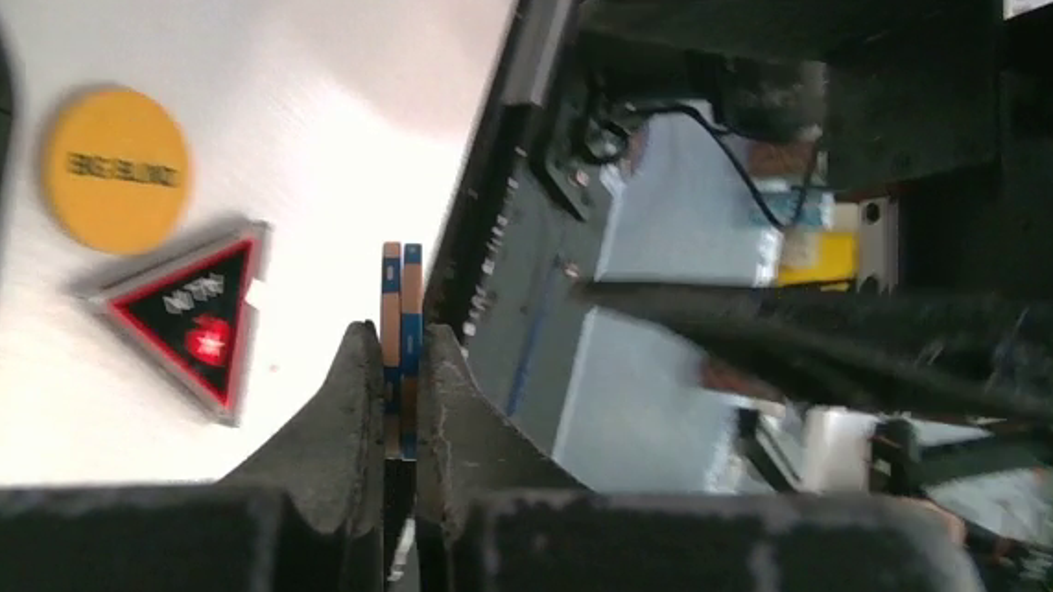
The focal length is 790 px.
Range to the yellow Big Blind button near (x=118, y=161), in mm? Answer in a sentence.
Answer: Measured from the camera, the yellow Big Blind button near (x=118, y=161) is 229 mm away.
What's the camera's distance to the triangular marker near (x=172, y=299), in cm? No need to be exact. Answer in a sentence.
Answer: Along the camera's viewing axis, the triangular marker near (x=172, y=299) is 24 cm out.
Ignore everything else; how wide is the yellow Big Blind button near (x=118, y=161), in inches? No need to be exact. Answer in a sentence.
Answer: The estimated width of the yellow Big Blind button near (x=118, y=161) is 2 in.
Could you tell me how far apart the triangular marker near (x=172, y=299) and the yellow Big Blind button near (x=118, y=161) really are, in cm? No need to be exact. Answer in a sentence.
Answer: The real-world distance between the triangular marker near (x=172, y=299) and the yellow Big Blind button near (x=118, y=161) is approximately 4 cm.
